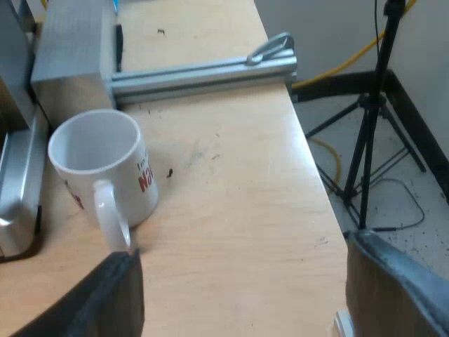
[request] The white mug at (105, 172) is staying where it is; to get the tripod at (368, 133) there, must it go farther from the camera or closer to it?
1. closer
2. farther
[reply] 1.
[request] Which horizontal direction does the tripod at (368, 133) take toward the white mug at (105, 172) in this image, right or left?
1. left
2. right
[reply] 1.
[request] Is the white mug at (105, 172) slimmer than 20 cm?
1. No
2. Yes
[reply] 2.
